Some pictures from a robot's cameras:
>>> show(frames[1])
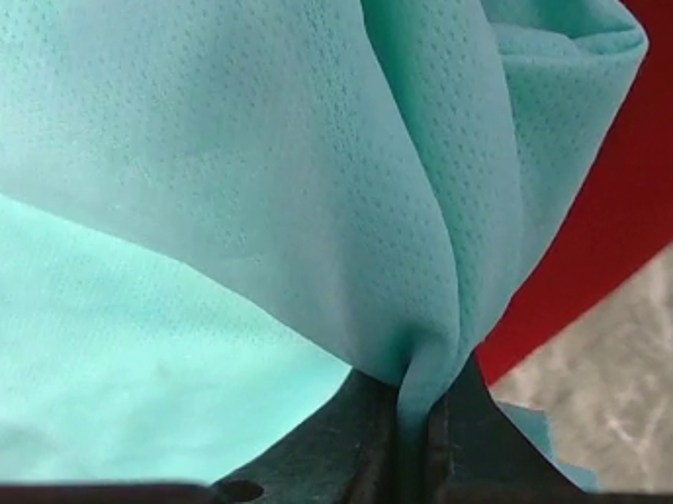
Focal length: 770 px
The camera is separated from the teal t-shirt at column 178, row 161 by 5.2 inches.
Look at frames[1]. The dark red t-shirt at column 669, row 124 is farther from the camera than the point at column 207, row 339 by 3.5 inches.
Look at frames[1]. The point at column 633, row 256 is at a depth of 10.8 inches.
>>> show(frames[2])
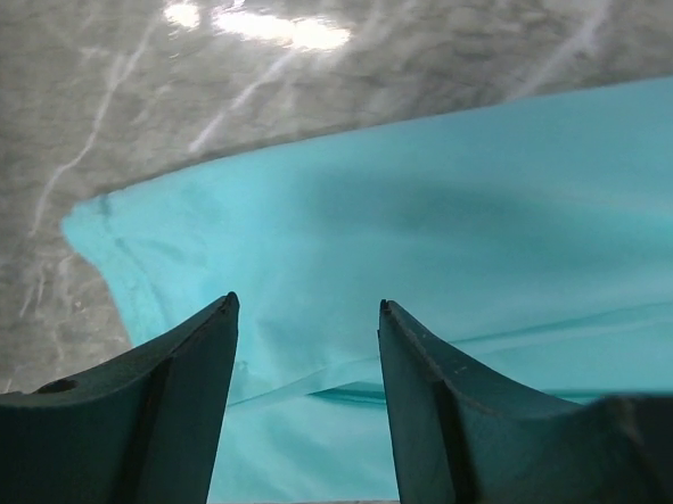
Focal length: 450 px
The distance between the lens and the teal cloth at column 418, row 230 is 8.5 inches.
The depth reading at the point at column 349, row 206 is 8.4 inches.
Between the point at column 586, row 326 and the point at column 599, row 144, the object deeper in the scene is the point at column 586, row 326.
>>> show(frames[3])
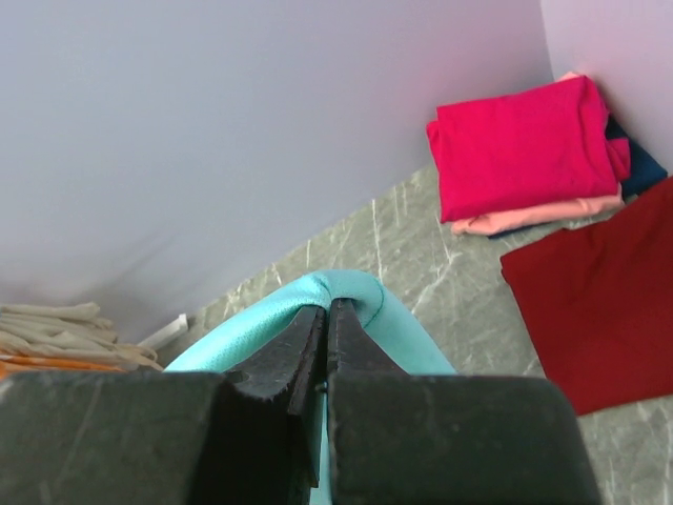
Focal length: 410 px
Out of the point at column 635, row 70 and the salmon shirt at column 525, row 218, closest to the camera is the point at column 635, row 70.
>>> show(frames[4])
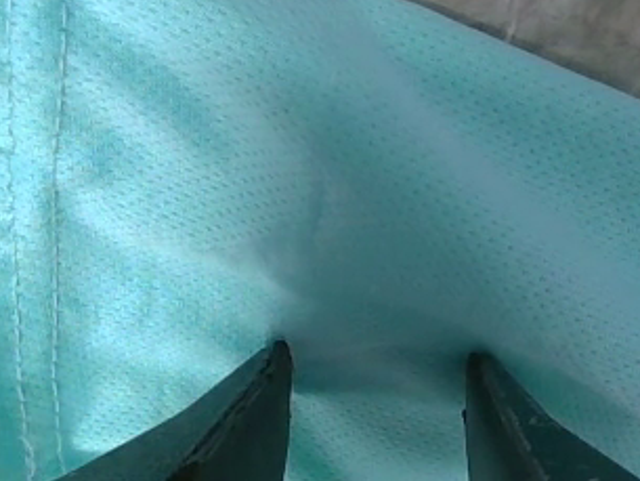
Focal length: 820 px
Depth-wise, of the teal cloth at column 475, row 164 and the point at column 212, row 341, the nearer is the teal cloth at column 475, row 164.
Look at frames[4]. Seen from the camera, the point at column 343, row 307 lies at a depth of 5.5 inches.
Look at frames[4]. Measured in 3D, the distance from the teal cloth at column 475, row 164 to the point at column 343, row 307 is 1.3 inches.
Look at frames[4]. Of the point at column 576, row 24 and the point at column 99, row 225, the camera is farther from the point at column 99, row 225.
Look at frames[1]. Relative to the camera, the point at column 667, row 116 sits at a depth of 10.2 inches.
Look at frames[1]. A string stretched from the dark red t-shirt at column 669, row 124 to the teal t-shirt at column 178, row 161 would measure 7.7 inches.
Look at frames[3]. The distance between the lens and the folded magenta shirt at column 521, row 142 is 22.1 inches.
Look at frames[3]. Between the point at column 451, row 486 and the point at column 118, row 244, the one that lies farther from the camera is the point at column 118, row 244.
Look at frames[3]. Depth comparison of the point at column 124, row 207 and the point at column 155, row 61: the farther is the point at column 124, row 207.
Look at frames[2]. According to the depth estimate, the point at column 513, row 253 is 8.5 inches from the camera.
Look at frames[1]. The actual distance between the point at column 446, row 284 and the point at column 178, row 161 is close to 1.9 inches.
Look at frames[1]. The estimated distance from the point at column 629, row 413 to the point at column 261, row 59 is 10.7 inches.
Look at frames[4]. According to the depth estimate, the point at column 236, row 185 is 5.1 inches from the camera.
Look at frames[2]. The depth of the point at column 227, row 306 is 5.3 inches.
